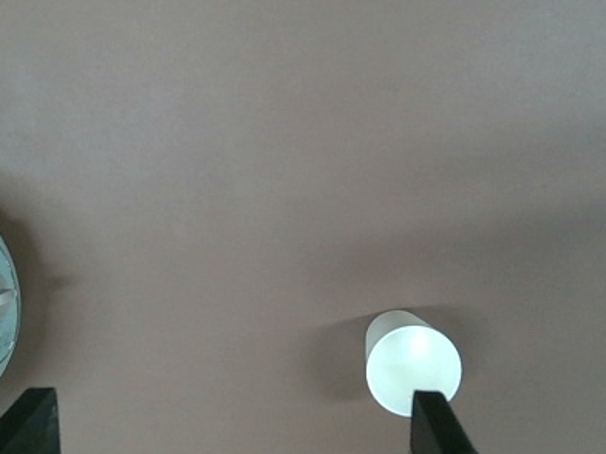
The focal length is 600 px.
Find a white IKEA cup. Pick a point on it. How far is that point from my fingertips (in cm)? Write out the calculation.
Where the fingertips would meet: pixel (234, 422), depth ≈ 16.4 cm
White IKEA cup: pixel (413, 359), depth ≈ 48.7 cm
Ahead = object depth - fingertip depth = 48.7 - 16.4 = 32.3 cm
Right of the fingertips ≈ 12.5 cm
Down from the fingertips ≈ 7.0 cm
Straight-line distance = √(ahead² + right² + down²) = √(32.3² + 12.5² + 7.0²) = 35.3 cm
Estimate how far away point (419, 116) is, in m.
0.548
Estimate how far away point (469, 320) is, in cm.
56.5
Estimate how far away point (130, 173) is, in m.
0.562
